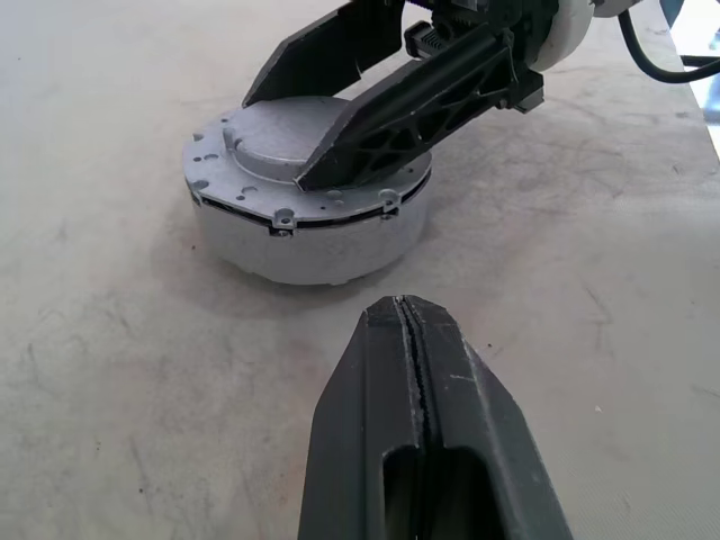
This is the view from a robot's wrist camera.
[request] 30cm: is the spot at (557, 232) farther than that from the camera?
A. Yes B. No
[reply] B.
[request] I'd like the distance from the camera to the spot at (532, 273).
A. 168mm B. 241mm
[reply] A.
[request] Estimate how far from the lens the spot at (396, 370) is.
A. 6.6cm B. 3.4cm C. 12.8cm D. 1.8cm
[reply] A.
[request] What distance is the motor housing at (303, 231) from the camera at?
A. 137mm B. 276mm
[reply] A.
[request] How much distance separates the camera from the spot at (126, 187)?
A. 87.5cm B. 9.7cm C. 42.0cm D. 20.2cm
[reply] D.
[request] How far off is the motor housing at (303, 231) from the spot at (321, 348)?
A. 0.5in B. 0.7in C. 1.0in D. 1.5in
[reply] D.
